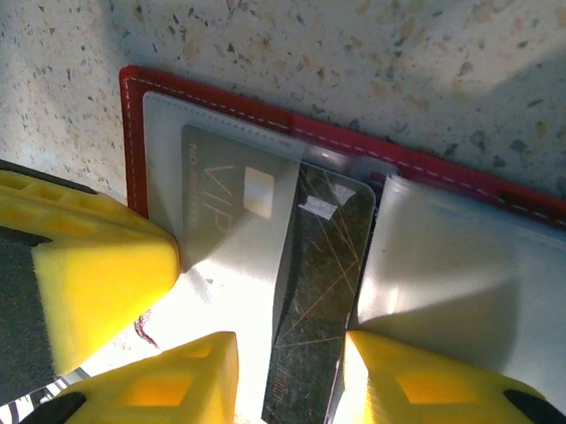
What's the 3D distance the dark card at (319, 291) to point (270, 402), in inches?
1.9 inches
Can you tell if the dark card at (319, 291) is more than 2 inches away from the camera?
Yep
How much is the distance from point (132, 182) to the grey card at (228, 201), in inches?
1.7 inches
How far away from the viewer does point (383, 38) sit, in inches?
2.7 inches
Report the depth difference of the grey card at (228, 201) with respect to point (451, 84). Report lengths in inches.
1.3 inches
